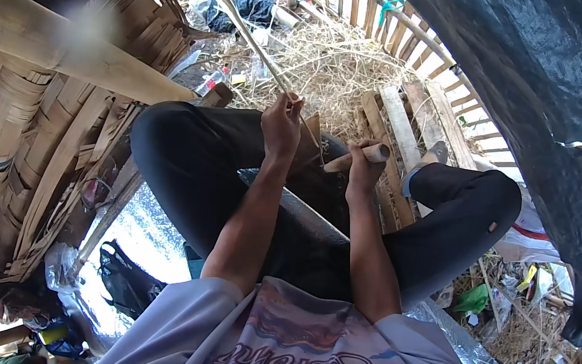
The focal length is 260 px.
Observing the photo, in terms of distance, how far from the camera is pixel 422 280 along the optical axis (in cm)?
39.8

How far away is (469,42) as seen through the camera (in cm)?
40.8

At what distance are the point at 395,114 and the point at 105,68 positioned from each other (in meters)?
0.87

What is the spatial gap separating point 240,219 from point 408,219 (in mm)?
662

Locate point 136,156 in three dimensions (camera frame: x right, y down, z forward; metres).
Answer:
(-0.204, -0.029, 0.294)

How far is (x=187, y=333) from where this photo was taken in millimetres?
195

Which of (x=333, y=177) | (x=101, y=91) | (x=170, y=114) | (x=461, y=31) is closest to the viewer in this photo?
(x=170, y=114)

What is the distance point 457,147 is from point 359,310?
2.496 feet

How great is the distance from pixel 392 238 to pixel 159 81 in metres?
0.59

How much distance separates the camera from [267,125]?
440 millimetres

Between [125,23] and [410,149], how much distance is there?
937 mm

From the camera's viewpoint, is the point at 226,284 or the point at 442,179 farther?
the point at 442,179

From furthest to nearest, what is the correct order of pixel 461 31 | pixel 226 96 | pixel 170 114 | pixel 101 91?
pixel 226 96, pixel 101 91, pixel 461 31, pixel 170 114

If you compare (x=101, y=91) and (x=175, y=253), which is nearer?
(x=101, y=91)

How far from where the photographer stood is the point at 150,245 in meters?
0.65

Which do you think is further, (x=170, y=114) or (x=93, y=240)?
(x=93, y=240)

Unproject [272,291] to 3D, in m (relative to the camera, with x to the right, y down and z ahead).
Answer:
(-0.027, 0.161, 0.352)

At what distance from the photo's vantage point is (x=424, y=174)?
666 millimetres

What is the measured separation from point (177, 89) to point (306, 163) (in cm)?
42.7

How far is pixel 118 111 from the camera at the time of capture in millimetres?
520

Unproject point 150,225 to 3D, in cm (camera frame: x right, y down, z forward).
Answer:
(-39.8, 13.3, 64.6)

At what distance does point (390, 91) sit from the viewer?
844mm

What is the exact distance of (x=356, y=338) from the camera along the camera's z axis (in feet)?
0.94
